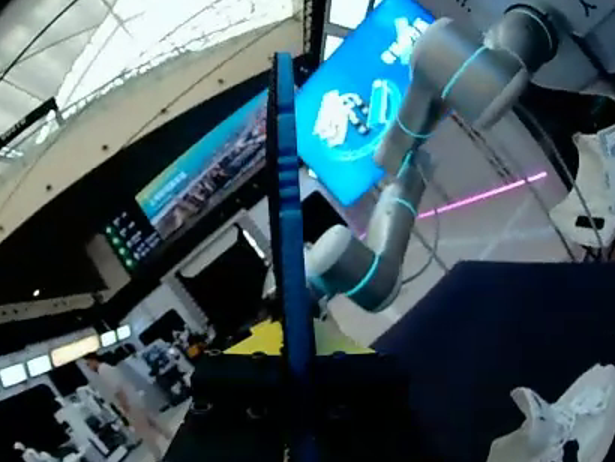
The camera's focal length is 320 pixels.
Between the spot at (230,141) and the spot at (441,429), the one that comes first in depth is the spot at (441,429).
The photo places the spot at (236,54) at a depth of 5.30 m.
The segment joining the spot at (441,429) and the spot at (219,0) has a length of 5.55 m.
